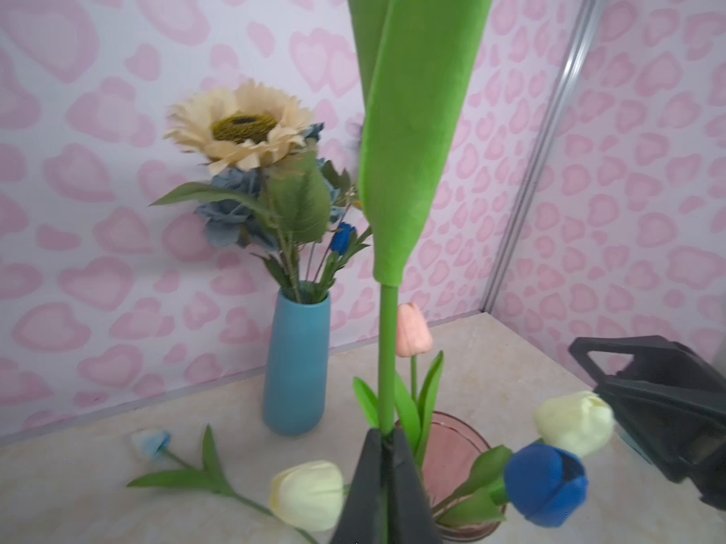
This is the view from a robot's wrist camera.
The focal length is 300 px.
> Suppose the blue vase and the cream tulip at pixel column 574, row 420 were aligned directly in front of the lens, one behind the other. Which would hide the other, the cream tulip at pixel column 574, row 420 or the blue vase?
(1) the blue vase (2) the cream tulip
2
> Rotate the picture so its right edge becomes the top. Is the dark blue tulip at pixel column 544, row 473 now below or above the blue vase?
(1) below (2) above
2
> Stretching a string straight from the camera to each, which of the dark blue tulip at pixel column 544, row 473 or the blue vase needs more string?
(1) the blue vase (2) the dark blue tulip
1
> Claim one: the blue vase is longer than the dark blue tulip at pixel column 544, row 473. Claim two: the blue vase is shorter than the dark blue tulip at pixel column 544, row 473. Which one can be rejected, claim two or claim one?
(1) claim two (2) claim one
1
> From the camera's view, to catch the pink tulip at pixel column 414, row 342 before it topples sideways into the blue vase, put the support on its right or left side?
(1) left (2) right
1
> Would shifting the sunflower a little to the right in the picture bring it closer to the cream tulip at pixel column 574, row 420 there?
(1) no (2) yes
2
